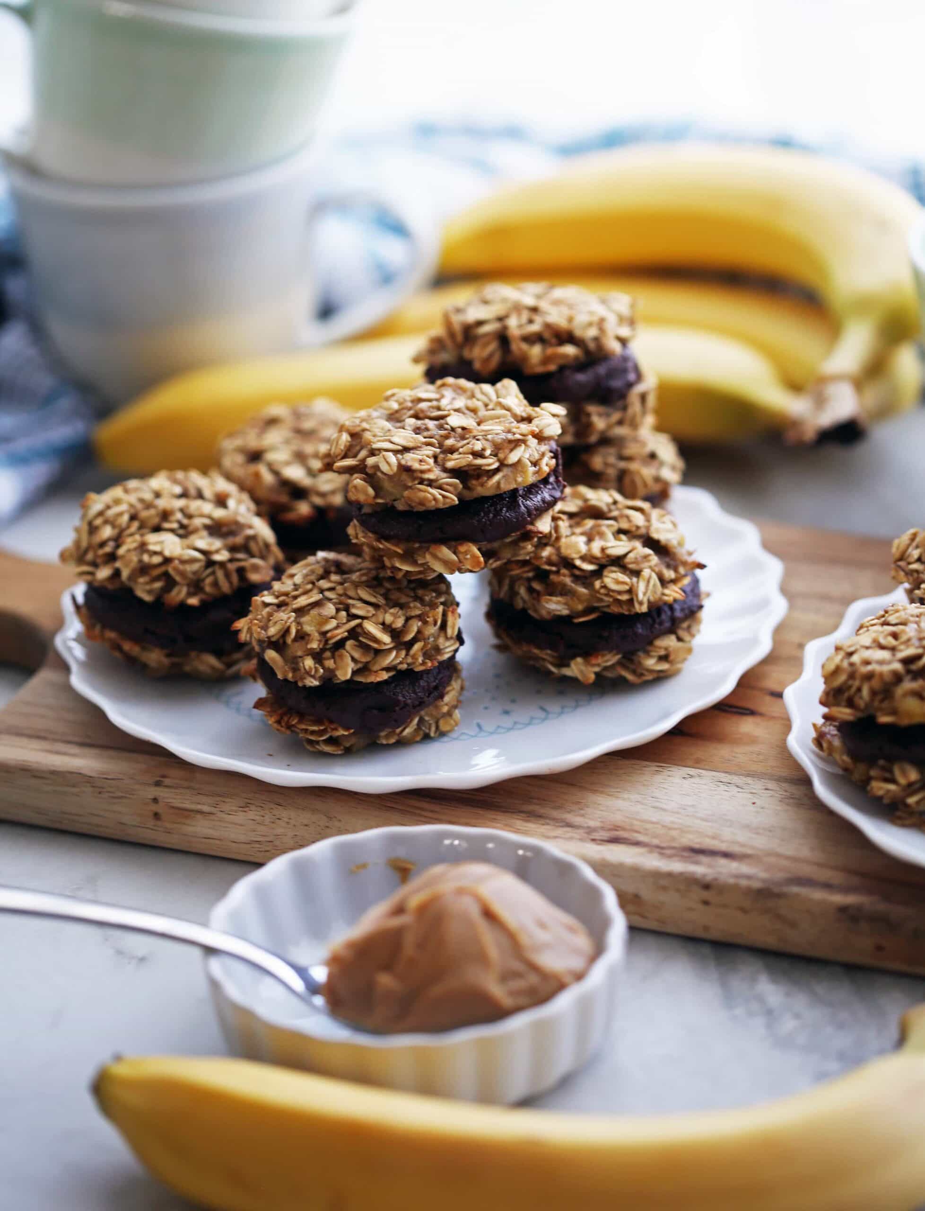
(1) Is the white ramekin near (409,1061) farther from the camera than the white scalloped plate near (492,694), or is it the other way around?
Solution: white scalloped plate
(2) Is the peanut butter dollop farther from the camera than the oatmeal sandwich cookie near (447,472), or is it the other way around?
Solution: oatmeal sandwich cookie
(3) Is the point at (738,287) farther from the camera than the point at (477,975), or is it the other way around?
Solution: point at (738,287)
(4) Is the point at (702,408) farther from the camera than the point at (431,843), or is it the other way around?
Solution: point at (702,408)
